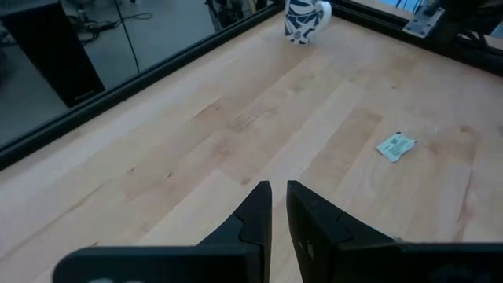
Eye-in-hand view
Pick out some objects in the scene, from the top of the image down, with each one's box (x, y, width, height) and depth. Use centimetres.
- blue and white mug: [285, 0, 47, 44]; 50.9 cm
- black computer tower: [0, 0, 104, 107]; 122.5 cm
- small white packet: [376, 132, 41, 30]; 38.6 cm

